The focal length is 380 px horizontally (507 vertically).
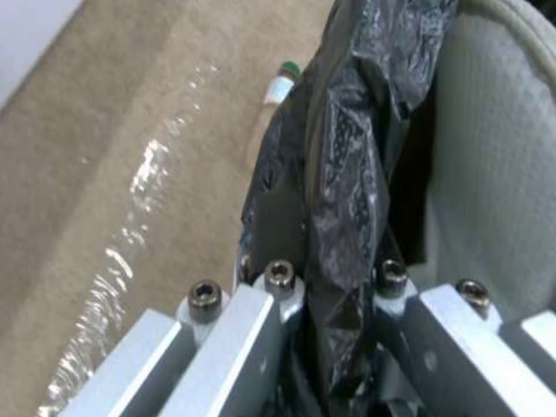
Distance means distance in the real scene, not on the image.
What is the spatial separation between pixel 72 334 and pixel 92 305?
0.033 m

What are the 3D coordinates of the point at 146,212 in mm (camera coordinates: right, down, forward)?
(-186, 4, 530)

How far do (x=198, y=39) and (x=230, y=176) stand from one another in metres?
0.213

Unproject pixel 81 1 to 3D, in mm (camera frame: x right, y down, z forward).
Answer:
(-320, -254, 597)

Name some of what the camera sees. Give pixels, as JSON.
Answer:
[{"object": "crinkled bag", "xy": [342, 162]}]

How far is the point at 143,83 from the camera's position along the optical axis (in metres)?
0.598

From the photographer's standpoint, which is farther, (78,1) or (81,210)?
(78,1)

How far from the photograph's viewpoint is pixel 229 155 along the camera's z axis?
1.971 ft

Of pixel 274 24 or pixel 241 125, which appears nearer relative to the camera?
pixel 241 125

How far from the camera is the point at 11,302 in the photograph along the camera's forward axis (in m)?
0.447

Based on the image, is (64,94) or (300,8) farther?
(300,8)

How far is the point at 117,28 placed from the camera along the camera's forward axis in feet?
2.031

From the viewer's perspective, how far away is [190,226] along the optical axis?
0.544 m

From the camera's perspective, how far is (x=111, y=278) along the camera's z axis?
0.489 metres

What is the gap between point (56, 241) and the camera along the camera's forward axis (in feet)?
1.585

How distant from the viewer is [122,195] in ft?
1.733

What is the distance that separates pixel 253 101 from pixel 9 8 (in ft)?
1.165

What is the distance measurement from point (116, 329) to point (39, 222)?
0.147 meters
